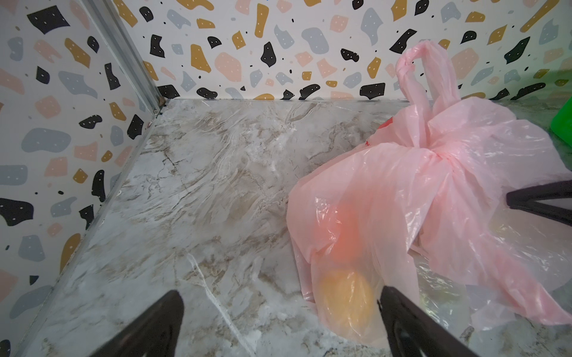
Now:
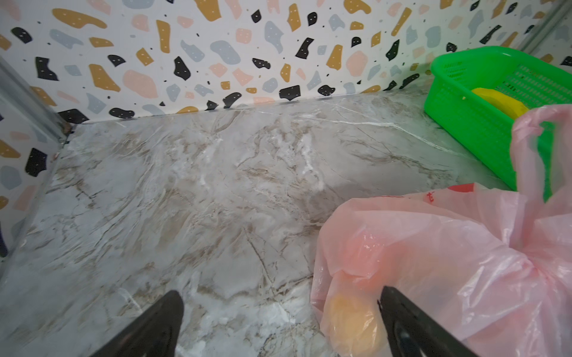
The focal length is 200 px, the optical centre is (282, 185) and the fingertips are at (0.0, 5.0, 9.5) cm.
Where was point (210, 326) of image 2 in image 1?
[267, 318]
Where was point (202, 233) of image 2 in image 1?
[268, 219]
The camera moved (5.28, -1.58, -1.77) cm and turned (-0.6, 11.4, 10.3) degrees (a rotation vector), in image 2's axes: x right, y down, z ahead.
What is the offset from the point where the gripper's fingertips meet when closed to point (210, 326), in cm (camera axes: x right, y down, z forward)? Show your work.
Same point in image 1: (267, 318)
Lens distortion: small
Without the rotation = (267, 318) rotated by (0.6, -11.4, -10.3) degrees = (251, 322)
Parallax in x = 251 − 210 = 41 px
Pixels from centre = 251 − 282 = -31 px
Depth = (focal length × move right − pixels from centre × move ahead) ÷ parallax = (200 × 5.28 − (-31) × (-1.77)) ÷ 41 = (1056 − 54.87) ÷ 41 = 1001.13 ÷ 41 = 24.4 cm
Right of the camera ≈ -8.8 cm
Down from the camera ≈ 16.1 cm
Offset = (right, down, depth) − fingertips = (-8.8, 16.1, 24.4) − (0.0, 5.0, 9.5) = (-8.8, 11.1, 14.9) cm
Would closing now pinch that exact spot? no
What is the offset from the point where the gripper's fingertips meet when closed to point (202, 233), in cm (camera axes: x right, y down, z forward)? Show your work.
Same point in image 1: (268, 219)
Lens distortion: small
Without the rotation = (268, 219) rotated by (0.6, -11.4, -10.3) degrees = (234, 224)
Parallax in x = 234 − 202 = 32 px
Pixels from centre = 234 − 282 = -48 px
Depth = (focal length × move right − pixels from centre × move ahead) ÷ parallax = (200 × 5.28 − (-48) × (-1.77)) ÷ 32 = (1056 − 84.96) ÷ 32 = 971.04 ÷ 32 = 30.3 cm
Right of the camera ≈ -12.1 cm
Down from the camera ≈ 6.8 cm
Offset = (right, down, depth) − fingertips = (-12.1, 6.8, 30.3) − (0.0, 5.0, 9.5) = (-12.1, 1.8, 20.8) cm
Would closing now pinch that exact spot? no
